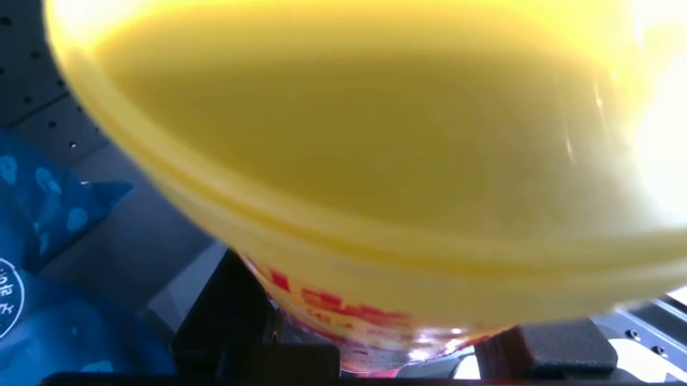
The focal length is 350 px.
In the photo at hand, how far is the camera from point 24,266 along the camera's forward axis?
139mm

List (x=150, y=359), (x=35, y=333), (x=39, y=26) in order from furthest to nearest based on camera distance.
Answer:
(x=39, y=26) > (x=150, y=359) > (x=35, y=333)

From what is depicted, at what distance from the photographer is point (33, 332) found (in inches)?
5.42

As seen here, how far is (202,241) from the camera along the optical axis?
0.263 metres

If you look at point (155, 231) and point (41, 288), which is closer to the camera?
point (41, 288)

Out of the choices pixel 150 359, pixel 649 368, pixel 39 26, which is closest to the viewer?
pixel 150 359

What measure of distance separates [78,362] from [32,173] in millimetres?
132

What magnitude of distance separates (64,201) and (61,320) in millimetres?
116

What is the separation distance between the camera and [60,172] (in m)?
0.233

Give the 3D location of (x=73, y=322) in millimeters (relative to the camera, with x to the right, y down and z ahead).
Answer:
(-117, 54, 151)

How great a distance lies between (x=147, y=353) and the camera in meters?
0.182

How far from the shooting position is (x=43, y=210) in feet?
0.711

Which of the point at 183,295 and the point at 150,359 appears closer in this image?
the point at 150,359

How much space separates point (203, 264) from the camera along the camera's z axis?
9.88 inches

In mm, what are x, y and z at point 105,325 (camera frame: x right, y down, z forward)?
(-113, 61, 166)

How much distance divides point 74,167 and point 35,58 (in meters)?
0.085

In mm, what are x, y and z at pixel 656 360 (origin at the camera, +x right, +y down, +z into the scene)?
(307, 160, 340)

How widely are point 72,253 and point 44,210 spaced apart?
0.044m

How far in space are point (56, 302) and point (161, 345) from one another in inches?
2.60

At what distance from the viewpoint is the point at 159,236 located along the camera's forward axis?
0.264m

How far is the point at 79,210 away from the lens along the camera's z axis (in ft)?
0.789

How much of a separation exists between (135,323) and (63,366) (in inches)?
1.79
